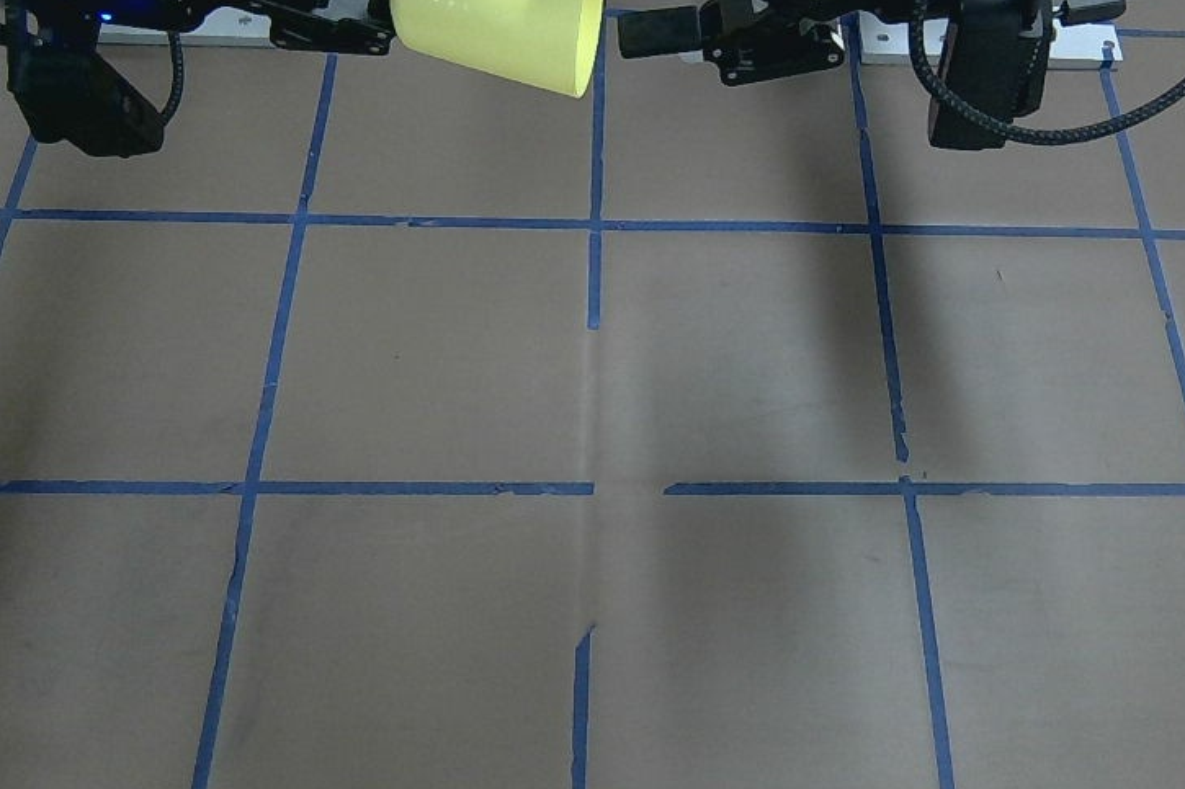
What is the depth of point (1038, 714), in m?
0.786
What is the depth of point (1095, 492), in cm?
86.8
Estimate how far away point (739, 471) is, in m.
0.865
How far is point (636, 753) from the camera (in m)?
0.763
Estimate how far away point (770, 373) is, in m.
0.904
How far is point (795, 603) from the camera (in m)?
0.813
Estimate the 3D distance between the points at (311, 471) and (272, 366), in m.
0.101
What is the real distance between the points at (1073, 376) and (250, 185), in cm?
70.6
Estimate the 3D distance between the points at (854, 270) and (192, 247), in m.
0.550
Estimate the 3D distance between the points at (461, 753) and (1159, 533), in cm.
52.9
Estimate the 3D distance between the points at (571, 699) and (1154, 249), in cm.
61.6
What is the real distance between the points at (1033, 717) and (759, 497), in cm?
24.3
